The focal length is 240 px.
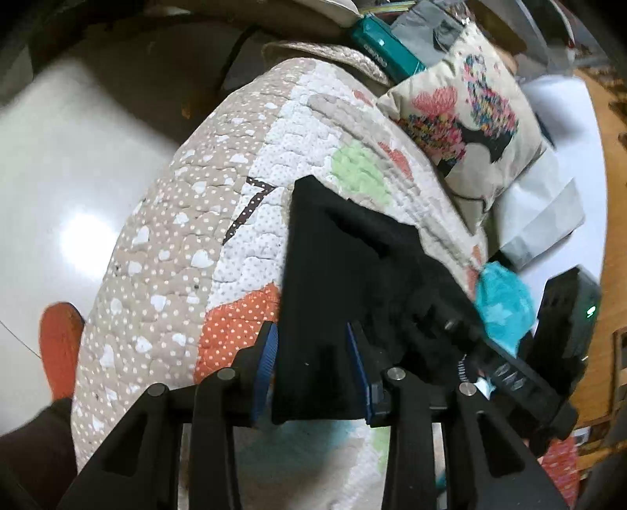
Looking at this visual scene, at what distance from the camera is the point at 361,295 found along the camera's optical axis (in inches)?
7.49

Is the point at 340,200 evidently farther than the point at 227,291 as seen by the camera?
Yes

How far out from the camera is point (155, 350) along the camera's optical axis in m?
0.12

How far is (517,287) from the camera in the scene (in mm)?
411

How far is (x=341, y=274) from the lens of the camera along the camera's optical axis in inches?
7.28

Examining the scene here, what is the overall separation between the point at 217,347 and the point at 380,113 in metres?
0.42

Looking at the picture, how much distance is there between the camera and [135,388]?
0.343ft

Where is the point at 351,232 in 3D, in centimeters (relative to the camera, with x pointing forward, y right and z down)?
(20.1, 3.3, -2.6)

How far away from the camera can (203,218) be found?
16.0 cm

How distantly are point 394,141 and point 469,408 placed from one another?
38.6cm

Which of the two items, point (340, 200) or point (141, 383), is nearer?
point (141, 383)

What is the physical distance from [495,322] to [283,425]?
466 millimetres

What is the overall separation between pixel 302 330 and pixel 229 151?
0.16 metres

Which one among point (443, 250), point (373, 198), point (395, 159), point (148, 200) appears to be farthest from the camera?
point (443, 250)

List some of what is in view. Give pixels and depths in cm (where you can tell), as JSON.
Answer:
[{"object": "patterned cushion", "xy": [466, 110], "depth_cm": 31.0}, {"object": "quilted bedspread", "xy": [188, 235], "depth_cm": 15.3}, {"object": "pale floor", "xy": [59, 177]}, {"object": "teal box", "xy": [388, 43]}, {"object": "black pants", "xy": [333, 251], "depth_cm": 18.7}]

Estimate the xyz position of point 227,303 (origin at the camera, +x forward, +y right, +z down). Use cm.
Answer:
(14.7, -5.5, 2.5)

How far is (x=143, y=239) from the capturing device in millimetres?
147

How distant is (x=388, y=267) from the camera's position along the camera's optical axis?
8.10 inches
